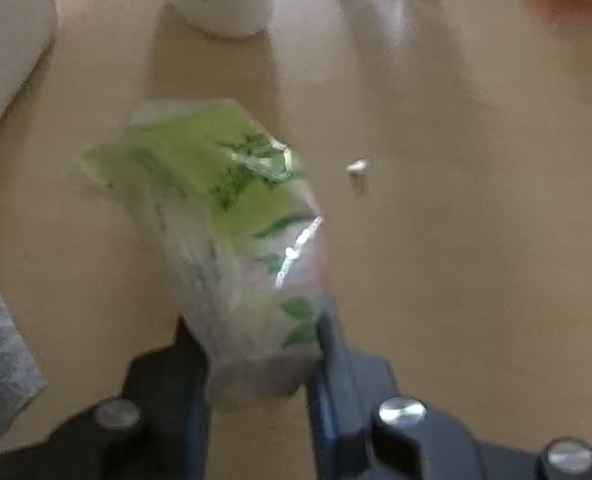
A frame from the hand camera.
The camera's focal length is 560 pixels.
the spot at (542, 441) z-depth = 14.4 centimetres.
Euclidean distance the spot at (526, 2) to the spot at (37, 164) = 23.6 centimetres.
range to the spot at (19, 21) = 20.5 centimetres.
